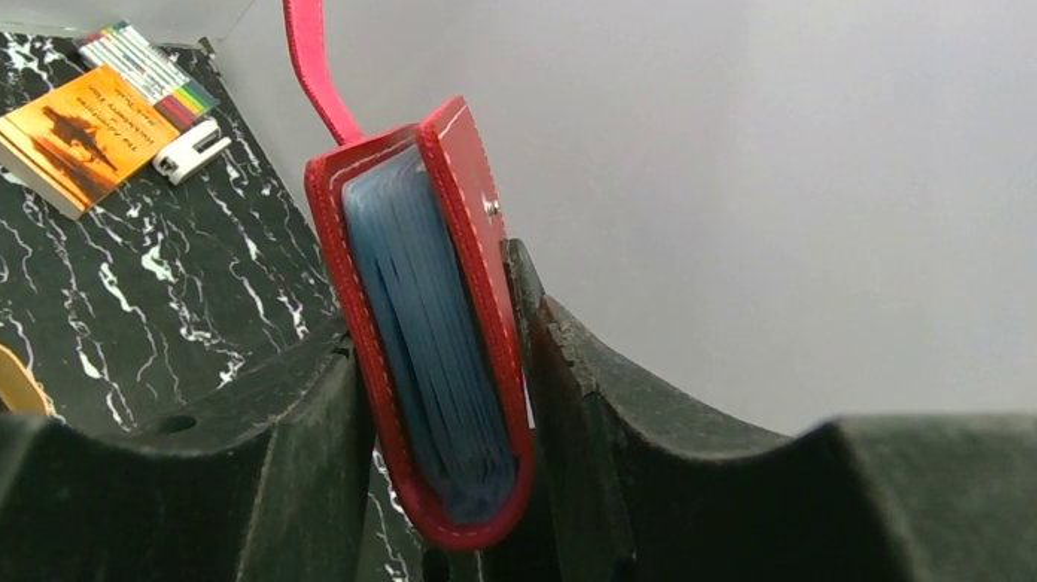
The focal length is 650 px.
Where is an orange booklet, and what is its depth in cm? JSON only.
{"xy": [75, 142], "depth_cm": 61.8}
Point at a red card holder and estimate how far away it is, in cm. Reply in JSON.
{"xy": [443, 134], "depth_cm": 11.3}
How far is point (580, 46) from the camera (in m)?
0.701
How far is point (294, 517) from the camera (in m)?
0.069
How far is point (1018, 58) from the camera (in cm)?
54.2
